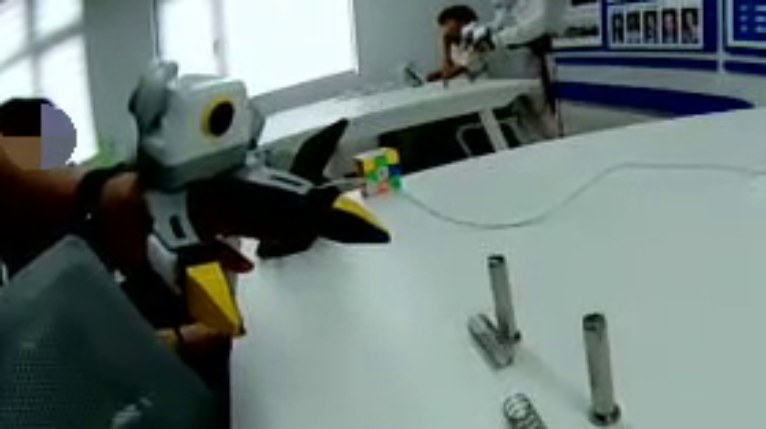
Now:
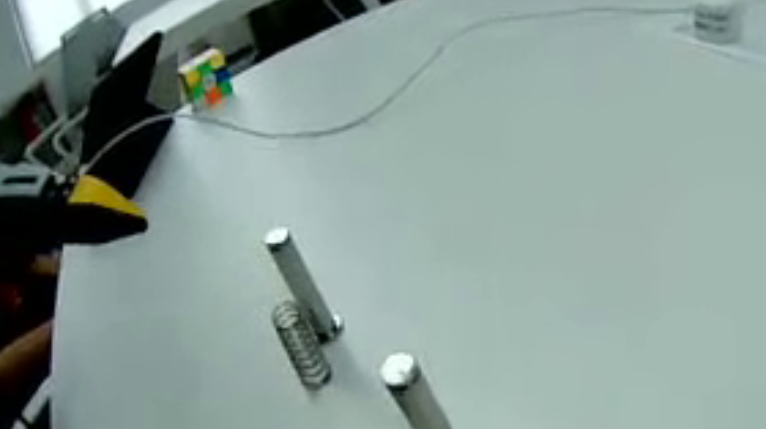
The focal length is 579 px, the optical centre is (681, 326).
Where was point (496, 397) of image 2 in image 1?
[636, 382]
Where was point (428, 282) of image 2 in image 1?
hidden
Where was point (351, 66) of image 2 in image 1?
[511, 186]
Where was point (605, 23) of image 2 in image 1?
[720, 178]
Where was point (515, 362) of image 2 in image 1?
[650, 366]
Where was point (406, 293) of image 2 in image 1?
[572, 325]
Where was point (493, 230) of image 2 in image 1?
[637, 298]
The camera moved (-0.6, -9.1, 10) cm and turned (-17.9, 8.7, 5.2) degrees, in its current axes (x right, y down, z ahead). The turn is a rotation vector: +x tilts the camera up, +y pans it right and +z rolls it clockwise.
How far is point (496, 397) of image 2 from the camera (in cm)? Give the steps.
Same point in image 1: (636, 382)
Lens distortion: small
Without the rotation = (636, 382) rotated by (17.9, -8.7, -5.2) degrees = (541, 206)
Disparity in y = 206 - 397 = -191 px
Pixels from centre = 206 - 326 = -120 px
Depth = (focal length * move down - pixels from centre * move ahead) / disparity = (579 * (-9.1) - (-120) * 10) / (-191) = (-5268.9 - (-1200)) / (-191) = -4068.9 / (-191) = 21.3 cm
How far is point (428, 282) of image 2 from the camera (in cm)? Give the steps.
Same point in image 1: hidden, so can't triangulate
Estimated depth: about 25.4 cm
